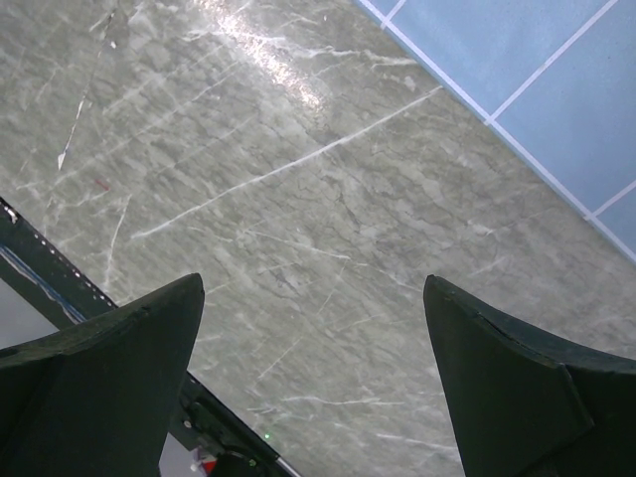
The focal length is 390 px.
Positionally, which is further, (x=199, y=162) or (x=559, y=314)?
(x=199, y=162)

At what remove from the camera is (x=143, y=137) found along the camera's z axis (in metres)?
0.33

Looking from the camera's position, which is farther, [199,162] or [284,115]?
[199,162]

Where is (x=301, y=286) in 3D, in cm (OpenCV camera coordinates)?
(-2.1, 4.3, 33.6)

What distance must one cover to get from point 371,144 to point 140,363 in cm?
20.4

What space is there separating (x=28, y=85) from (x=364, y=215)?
1.069ft

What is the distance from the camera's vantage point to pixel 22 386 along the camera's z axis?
0.205 feet

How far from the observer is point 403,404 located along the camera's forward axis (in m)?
0.35

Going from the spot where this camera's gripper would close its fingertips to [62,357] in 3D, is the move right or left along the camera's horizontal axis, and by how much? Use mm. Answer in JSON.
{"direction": "left", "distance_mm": 44}

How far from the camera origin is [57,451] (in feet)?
0.24

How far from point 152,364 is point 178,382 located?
21 millimetres

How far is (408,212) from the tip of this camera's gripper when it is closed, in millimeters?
145

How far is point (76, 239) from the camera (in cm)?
41.8

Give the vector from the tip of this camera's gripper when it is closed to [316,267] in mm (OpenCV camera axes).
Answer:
(-2, 7, 173)

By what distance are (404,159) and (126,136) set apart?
0.24 metres

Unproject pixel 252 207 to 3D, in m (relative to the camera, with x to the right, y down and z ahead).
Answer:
(-0.060, -0.024, 0.319)

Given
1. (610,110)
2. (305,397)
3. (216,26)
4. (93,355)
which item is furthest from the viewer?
(305,397)

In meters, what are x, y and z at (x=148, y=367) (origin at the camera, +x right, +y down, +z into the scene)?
(-0.048, 0.036, 0.105)

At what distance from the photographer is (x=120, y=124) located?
0.33 m

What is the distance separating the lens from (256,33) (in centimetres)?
25.8

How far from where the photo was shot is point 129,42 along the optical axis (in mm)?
293

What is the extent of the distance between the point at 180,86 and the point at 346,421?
0.34 meters

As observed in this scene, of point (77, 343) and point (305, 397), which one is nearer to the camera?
point (77, 343)

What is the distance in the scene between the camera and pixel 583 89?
0.21 metres

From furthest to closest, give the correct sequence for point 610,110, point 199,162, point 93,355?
point 199,162
point 610,110
point 93,355

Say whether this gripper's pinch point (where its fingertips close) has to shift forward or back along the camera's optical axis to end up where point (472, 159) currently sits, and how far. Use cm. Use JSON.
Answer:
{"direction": "forward", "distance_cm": 9.6}

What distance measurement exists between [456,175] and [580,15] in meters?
0.10
